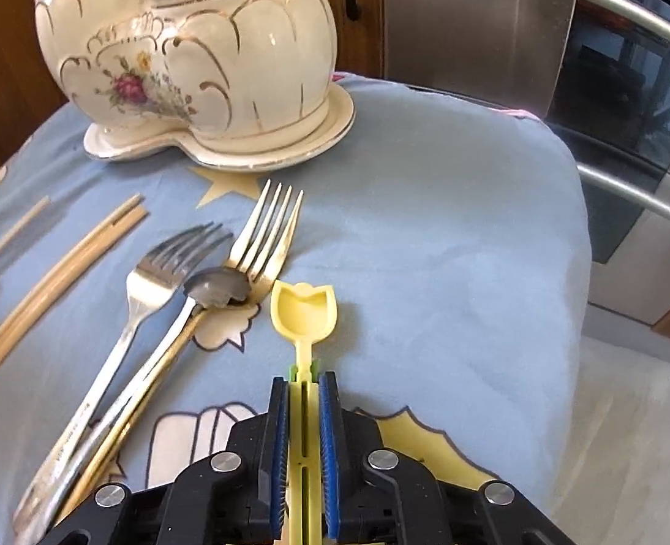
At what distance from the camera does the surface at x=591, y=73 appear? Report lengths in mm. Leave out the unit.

303

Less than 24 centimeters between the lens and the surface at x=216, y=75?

yes

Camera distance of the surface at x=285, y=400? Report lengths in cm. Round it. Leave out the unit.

10

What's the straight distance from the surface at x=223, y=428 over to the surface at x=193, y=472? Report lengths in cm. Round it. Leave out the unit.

6

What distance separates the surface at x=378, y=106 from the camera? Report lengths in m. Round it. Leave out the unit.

0.22

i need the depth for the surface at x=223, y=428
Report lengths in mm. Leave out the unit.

122

